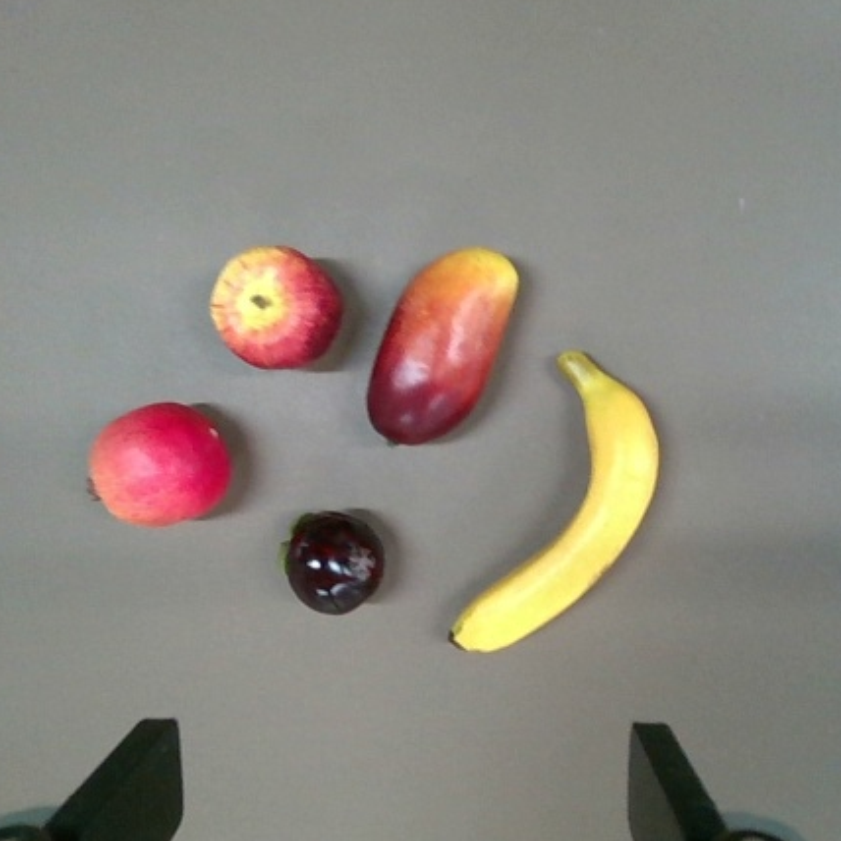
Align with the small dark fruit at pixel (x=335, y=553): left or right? left
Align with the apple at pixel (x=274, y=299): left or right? left
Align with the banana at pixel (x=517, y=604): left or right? right
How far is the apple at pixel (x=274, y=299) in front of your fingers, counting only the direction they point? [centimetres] 26.5
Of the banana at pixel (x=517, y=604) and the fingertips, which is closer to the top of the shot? The banana at pixel (x=517, y=604)
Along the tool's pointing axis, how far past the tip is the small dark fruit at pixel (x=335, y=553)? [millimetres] 278
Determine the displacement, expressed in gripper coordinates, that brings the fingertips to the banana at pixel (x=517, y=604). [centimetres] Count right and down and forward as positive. 4.8, 3.8, 28.0
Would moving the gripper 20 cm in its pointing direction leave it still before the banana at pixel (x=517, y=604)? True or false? True
